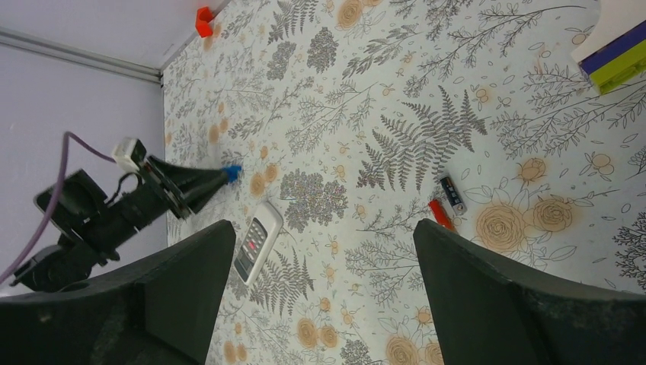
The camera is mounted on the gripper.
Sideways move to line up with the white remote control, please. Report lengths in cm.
9.6cm to the left.
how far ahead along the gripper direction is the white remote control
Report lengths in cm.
17.9cm.
